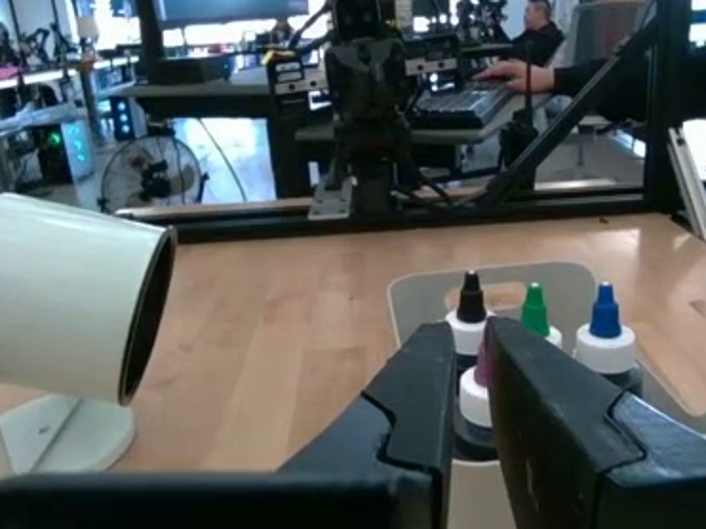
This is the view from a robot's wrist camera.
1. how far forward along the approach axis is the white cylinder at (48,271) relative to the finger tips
Around 192 mm forward.
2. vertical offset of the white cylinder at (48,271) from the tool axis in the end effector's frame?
It's 73 mm down in the gripper's frame.
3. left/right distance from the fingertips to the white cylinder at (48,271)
Should be 195 mm to the left.
